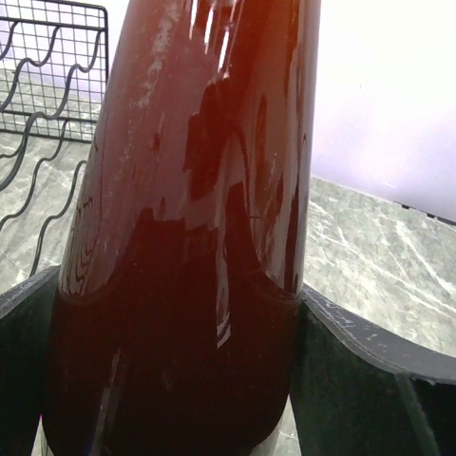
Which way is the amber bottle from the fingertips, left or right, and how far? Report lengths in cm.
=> right 0.4
